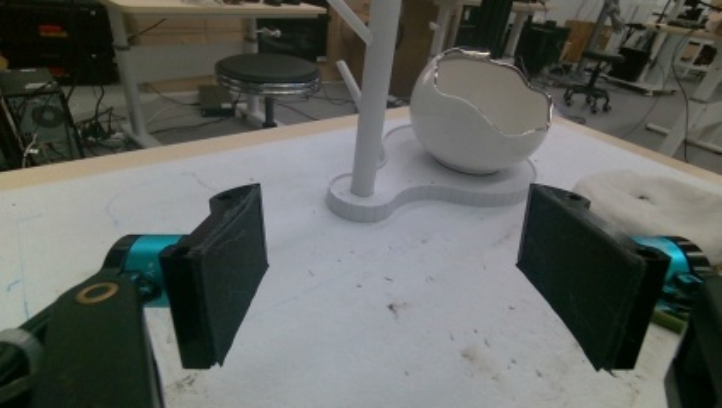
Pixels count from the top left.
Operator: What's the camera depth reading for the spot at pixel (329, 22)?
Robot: 288.2 cm.
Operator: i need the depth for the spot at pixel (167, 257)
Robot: 6.7 cm.
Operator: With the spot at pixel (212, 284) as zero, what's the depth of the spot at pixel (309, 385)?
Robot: 11.1 cm.
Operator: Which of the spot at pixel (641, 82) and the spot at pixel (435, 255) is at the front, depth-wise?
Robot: The spot at pixel (435, 255).
